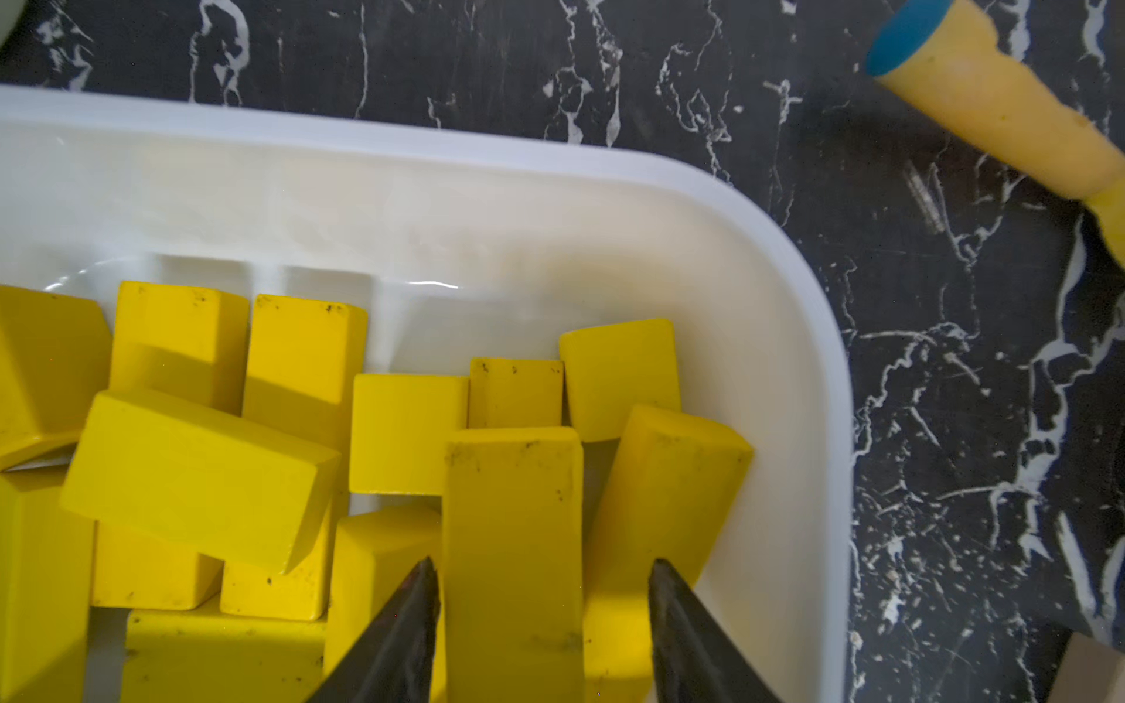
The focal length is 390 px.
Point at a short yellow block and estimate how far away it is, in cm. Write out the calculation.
Position in the image: (513, 489)
Opposite edges: (444, 565), (581, 565)
Size in pixels = 581 - 444 = 137 px
Physical size ~ 2.9 cm
Depth = focal length * physical size / size in pixels = 390 * 2.9 / 137 = 8.3 cm
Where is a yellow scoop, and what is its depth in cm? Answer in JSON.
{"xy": [935, 57], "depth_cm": 12.3}
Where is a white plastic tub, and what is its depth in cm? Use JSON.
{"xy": [494, 242], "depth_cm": 11.0}
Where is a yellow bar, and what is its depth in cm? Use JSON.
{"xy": [306, 335], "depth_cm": 12.0}
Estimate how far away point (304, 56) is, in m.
0.139
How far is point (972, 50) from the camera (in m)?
0.122
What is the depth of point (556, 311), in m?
0.139
